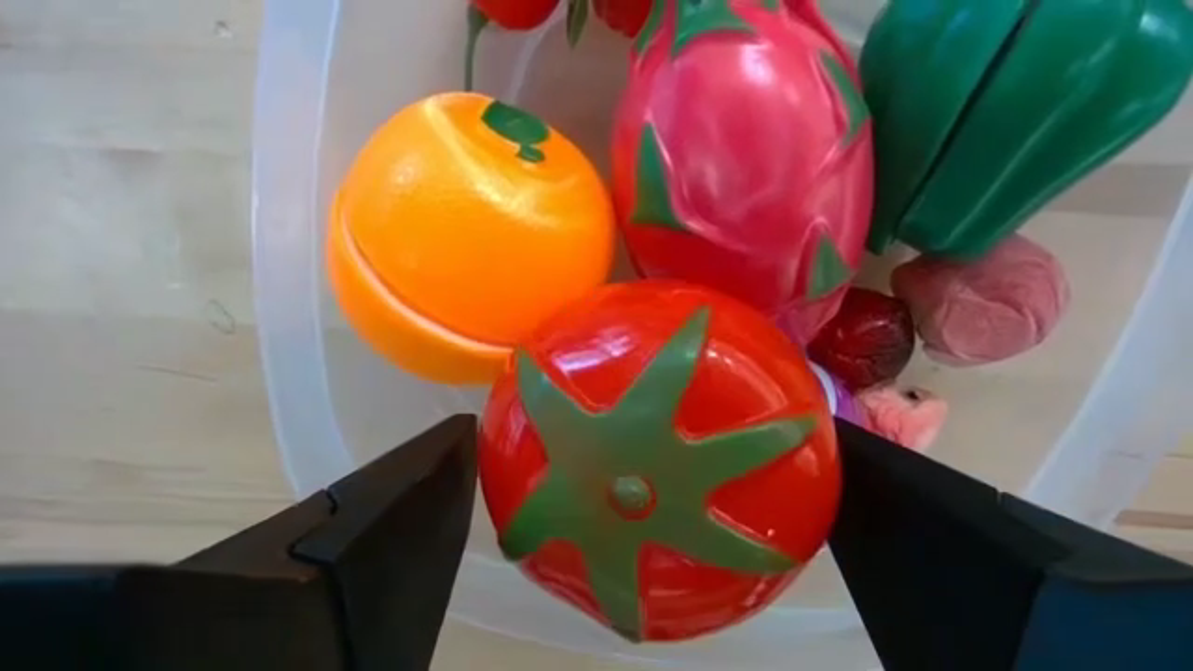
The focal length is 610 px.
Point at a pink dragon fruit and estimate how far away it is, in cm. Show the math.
Pixel: (746, 157)
Endpoints: (612, 172), (873, 172)
Size in the image = 873 - 612 = 261 px
Real size ≈ 4.3 cm
Depth = focal length · real size / size in the image = 610 · 4.3 / 261 = 10.0 cm
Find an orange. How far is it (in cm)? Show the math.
Pixel: (470, 224)
Endpoints: (353, 326), (568, 139)
Size in the image = √((568 - 353)² + (326 - 139)²) = 285 px
Real size ≈ 5.1 cm
Depth = focal length · real size / size in the image = 610 · 5.1 / 285 = 10.9 cm
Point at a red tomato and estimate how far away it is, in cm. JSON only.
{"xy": [653, 457], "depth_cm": 7.7}
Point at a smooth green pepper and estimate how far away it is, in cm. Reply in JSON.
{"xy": [1007, 112], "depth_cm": 9.7}
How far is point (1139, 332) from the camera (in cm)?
15.7
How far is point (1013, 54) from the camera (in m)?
0.094
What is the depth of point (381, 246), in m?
0.101
